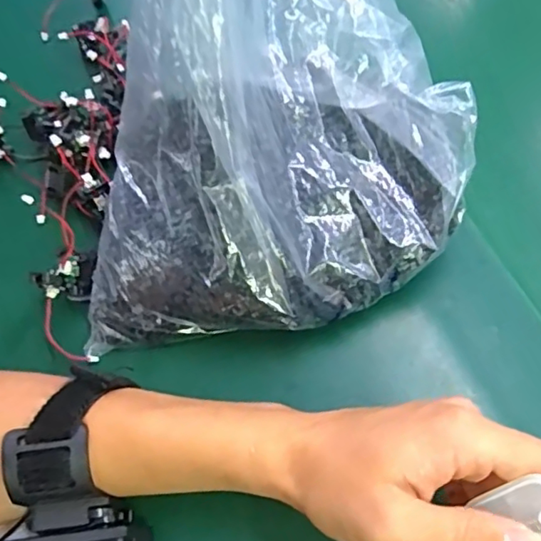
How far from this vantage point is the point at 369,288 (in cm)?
30.4

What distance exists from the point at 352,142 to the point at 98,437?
20.2cm

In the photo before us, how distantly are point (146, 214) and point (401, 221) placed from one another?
13.5 centimetres

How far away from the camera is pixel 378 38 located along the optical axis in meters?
0.305

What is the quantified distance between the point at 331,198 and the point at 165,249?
3.55 inches

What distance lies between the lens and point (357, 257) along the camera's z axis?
301 mm

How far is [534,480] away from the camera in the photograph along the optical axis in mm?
192

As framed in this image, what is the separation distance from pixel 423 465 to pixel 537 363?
5.67 inches

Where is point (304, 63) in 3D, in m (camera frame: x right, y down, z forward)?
(0.020, -0.109, 0.316)

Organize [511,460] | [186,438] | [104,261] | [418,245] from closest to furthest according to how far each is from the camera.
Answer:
[511,460], [186,438], [418,245], [104,261]

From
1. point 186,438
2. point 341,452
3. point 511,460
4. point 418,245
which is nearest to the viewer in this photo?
point 511,460

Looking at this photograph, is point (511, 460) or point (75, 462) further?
point (75, 462)

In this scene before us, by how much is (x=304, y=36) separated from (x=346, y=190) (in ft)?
0.276

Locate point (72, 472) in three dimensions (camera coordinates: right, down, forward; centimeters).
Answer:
(-8.5, 8.8, 24.8)

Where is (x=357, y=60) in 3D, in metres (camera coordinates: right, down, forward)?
(0.048, -0.110, 0.311)

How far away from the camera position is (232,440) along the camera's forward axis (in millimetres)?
237

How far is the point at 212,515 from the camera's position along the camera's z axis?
0.279 meters

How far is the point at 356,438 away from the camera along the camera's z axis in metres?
0.218

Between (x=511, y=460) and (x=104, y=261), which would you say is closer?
(x=511, y=460)

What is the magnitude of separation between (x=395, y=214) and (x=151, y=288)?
13.7 cm

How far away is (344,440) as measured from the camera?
0.721 feet

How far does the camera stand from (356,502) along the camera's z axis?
19.5cm

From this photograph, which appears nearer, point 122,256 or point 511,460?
point 511,460
